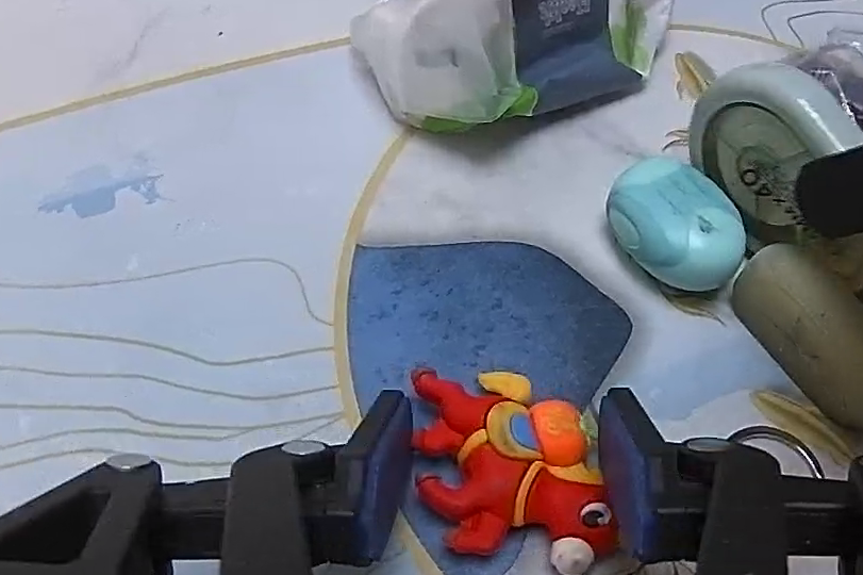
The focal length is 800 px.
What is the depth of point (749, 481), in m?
0.093
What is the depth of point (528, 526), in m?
0.161
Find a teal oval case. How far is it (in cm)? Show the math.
Pixel: (675, 227)
Opposite edges: (617, 175), (734, 273)
Size in pixels = sqrt((734 - 617)^2 + (273 - 175)^2) = 153 px
Physical size: about 4.0 cm
Depth = focal length * physical size / size in pixels = 800 * 4.0 / 153 = 20.9 cm
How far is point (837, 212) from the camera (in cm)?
16.4
